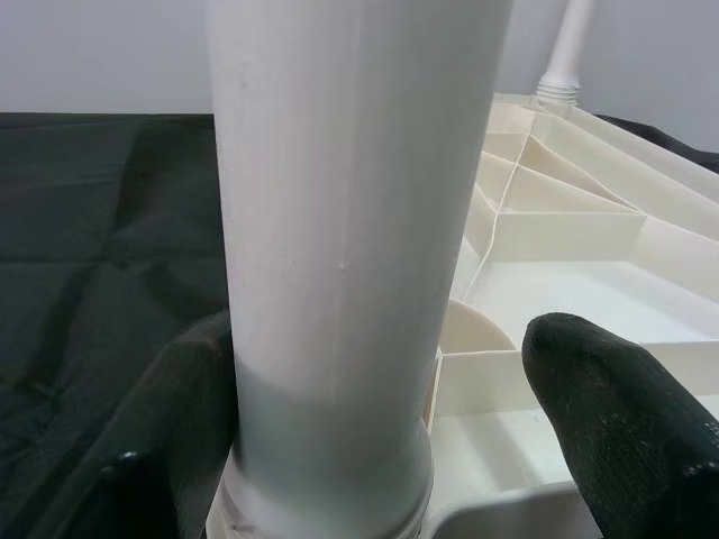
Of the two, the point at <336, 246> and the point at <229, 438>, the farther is the point at <229, 438>.
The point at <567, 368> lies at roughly 0.081 m from the camera.
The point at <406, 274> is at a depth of 0.062 m.
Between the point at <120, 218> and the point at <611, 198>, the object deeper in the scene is the point at <611, 198>.
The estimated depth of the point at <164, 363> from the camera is 0.070 m.
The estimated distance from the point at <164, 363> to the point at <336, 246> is 0.034 m.
